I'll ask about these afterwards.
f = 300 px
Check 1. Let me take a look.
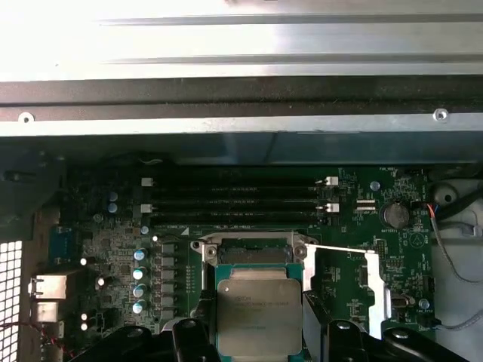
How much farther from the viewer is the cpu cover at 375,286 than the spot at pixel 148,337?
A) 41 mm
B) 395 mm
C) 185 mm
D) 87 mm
D) 87 mm
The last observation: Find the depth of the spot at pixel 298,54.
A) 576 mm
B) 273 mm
B) 273 mm
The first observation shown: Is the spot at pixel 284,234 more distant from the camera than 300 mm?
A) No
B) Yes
A) No
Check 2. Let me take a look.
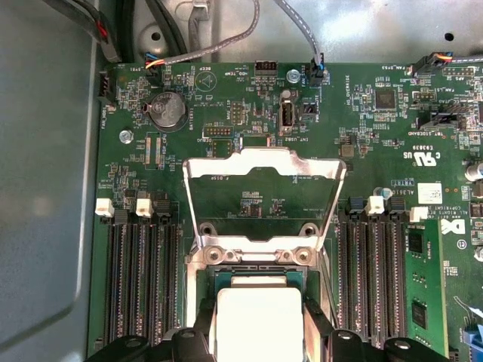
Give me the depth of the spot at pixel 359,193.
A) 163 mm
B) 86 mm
A) 163 mm
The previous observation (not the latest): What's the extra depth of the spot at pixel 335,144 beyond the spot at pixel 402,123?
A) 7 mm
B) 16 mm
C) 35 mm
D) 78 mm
D) 78 mm
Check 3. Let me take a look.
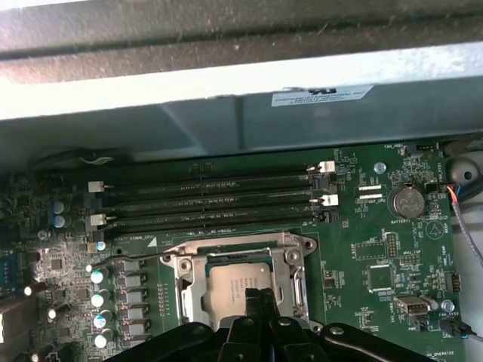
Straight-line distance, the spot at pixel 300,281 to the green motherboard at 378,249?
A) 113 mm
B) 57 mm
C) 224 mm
B) 57 mm
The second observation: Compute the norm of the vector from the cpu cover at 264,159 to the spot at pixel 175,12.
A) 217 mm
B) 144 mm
B) 144 mm
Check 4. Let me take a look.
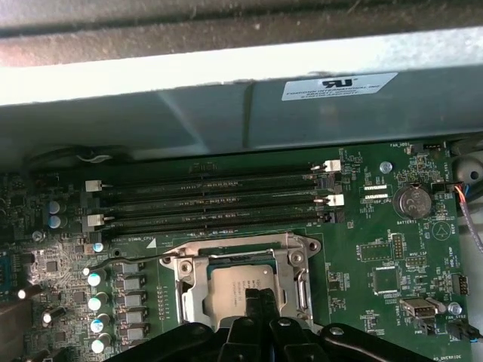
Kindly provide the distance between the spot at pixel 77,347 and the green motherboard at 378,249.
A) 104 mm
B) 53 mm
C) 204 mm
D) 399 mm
C) 204 mm
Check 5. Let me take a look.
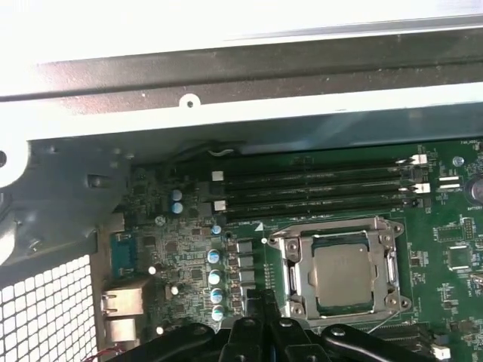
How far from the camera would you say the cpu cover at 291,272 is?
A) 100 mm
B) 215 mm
B) 215 mm
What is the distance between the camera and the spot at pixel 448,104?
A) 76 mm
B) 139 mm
A) 76 mm
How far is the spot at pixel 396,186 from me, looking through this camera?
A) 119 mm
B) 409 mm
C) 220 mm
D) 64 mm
C) 220 mm
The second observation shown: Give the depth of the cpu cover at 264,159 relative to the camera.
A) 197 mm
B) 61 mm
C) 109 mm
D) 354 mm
C) 109 mm
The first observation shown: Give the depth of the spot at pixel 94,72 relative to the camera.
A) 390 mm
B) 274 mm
B) 274 mm
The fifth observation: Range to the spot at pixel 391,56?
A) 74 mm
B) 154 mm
A) 74 mm
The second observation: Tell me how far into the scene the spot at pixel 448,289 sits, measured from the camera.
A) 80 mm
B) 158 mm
B) 158 mm
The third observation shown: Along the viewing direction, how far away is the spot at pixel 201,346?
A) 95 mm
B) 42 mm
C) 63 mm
A) 95 mm
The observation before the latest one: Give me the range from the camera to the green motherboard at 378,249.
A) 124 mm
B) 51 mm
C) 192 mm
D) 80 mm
C) 192 mm
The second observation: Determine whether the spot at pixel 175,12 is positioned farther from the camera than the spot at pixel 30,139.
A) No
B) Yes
B) Yes
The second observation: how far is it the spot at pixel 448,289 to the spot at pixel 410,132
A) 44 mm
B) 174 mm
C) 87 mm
C) 87 mm
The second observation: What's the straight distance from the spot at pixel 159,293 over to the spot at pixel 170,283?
8 mm
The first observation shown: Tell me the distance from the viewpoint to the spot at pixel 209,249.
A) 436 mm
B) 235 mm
B) 235 mm
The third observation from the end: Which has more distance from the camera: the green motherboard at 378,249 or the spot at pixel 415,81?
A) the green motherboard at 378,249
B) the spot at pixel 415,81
A) the green motherboard at 378,249
